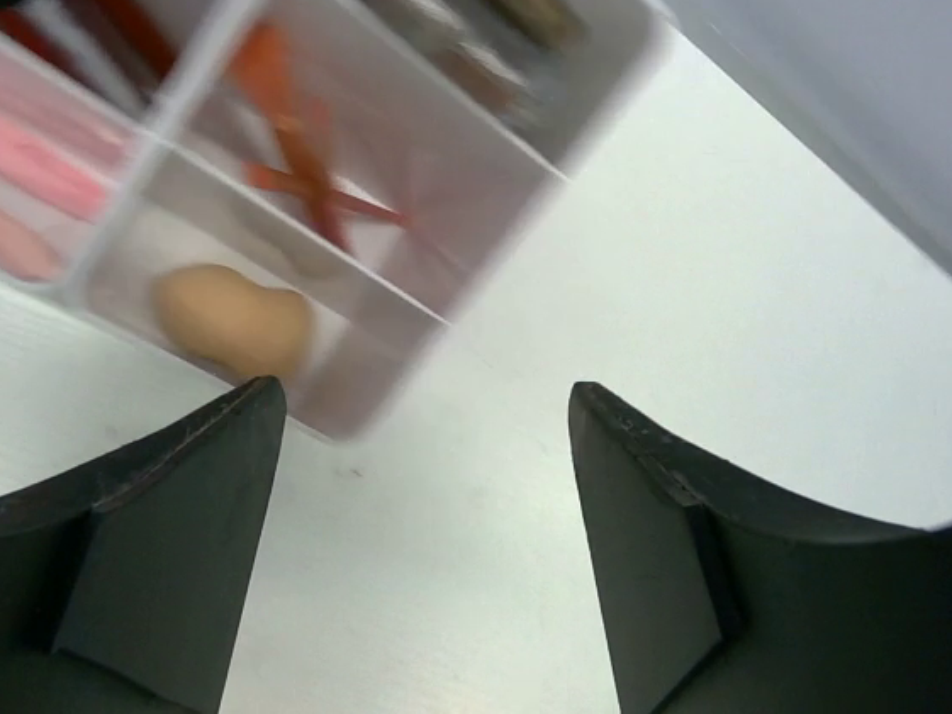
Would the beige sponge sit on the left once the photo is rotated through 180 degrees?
no

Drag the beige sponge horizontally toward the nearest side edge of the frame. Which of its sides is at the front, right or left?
left

